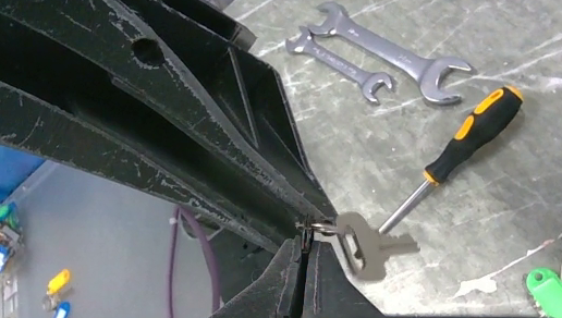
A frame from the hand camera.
How much distance separates the camera from pixel [286, 247]? Use inches. Answer: 5.3 inches
How much distance separates the camera from pixel [434, 191]? Use inches. Answer: 16.1 inches
How much distance separates the camera from pixel [254, 120]? Use inches. Answer: 7.0 inches
How much distance separates the camera from pixel [553, 216]? Use inches. Answer: 13.5 inches
